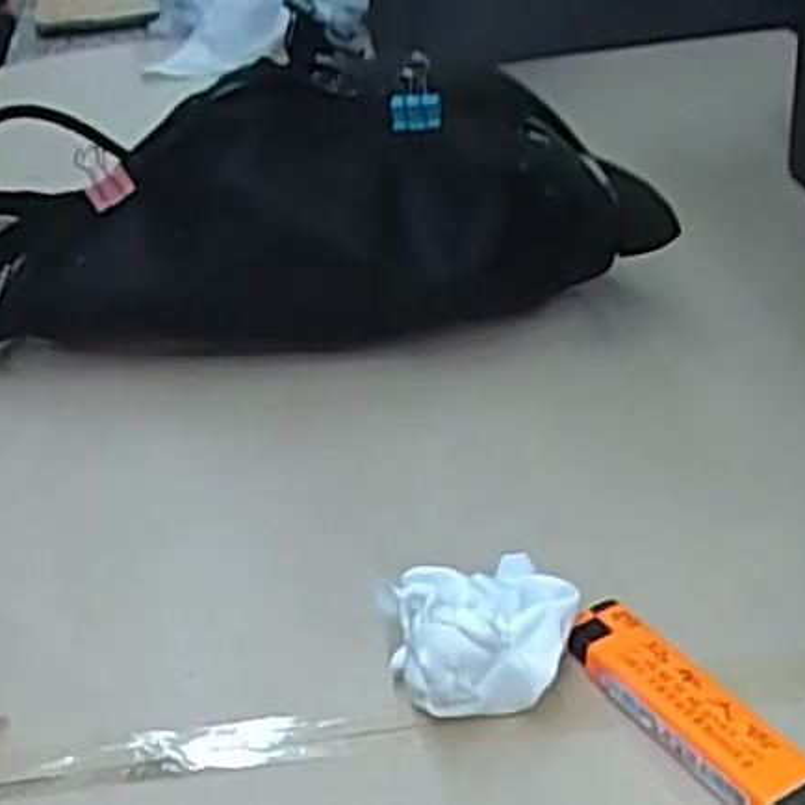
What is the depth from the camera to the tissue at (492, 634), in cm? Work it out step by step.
Opposite edges: (379, 604), (580, 604)
Actual size parallel to the image plane ≈ 6.0 cm
Size in pixels = 580 - 379 = 201 px
Focal length ≈ 1190 px
Depth = focal length * actual size / size in pixels = 1190 * 6.0 / 201 = 35.5 cm
